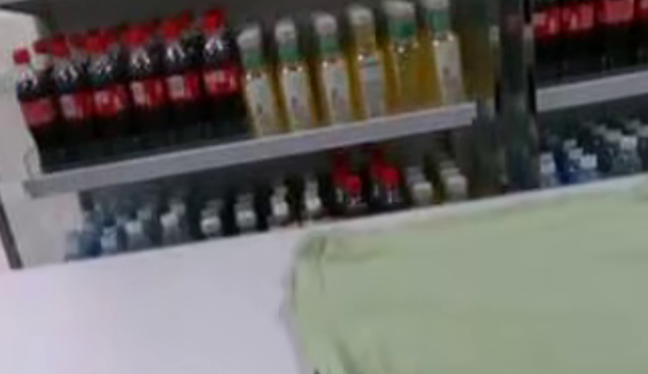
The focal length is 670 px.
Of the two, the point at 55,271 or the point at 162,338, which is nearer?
the point at 162,338

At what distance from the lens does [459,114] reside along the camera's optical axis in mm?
1293

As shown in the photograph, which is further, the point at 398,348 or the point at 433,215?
the point at 433,215

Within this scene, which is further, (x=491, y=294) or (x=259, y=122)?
(x=259, y=122)

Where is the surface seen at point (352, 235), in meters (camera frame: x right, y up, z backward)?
(0.020, -0.035, -0.476)

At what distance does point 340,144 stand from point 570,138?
55.2cm

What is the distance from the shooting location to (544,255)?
0.40 metres

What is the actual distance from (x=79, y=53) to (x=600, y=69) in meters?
1.00

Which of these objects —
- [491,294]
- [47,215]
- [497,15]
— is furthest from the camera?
[47,215]

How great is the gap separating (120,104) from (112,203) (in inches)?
14.67

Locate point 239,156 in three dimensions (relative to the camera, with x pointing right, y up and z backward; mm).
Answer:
(-165, 55, -1298)

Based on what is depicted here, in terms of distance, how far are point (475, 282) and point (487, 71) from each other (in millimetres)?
910

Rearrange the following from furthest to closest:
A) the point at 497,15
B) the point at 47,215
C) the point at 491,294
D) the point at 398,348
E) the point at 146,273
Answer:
the point at 47,215
the point at 497,15
the point at 146,273
the point at 491,294
the point at 398,348

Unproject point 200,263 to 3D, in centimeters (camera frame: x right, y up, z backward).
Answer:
(-8.9, -5.5, -47.3)

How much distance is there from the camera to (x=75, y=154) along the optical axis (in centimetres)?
131.7

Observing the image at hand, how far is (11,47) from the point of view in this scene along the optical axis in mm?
1557

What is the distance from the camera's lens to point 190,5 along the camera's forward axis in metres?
1.55

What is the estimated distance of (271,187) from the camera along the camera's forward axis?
1529mm

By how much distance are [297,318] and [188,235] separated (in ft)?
3.40

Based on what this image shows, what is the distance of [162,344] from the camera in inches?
14.27

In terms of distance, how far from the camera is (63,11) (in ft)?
5.10

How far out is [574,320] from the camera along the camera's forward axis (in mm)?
321

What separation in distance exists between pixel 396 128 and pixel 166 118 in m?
0.45
